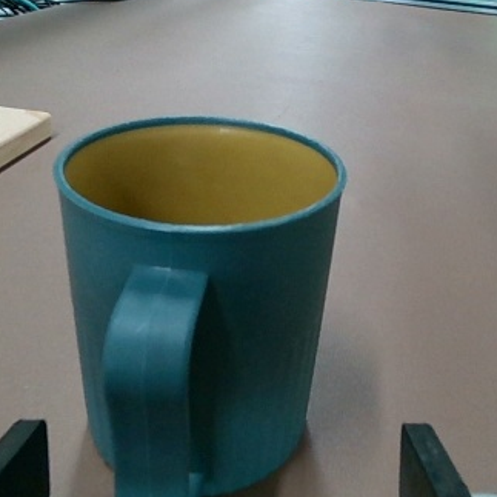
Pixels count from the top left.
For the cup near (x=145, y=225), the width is 70 millimetres.
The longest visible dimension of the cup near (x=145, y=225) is 118 millimetres.
